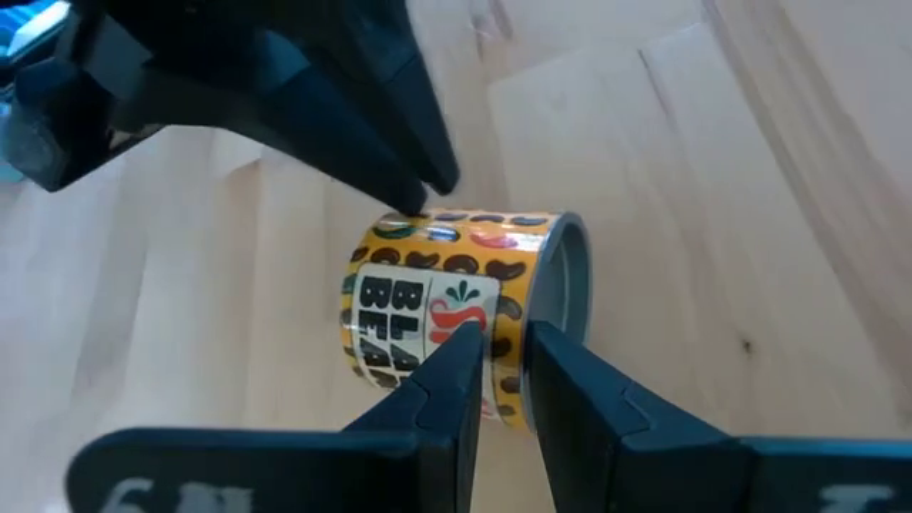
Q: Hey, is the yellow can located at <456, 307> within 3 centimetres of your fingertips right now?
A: Yes.
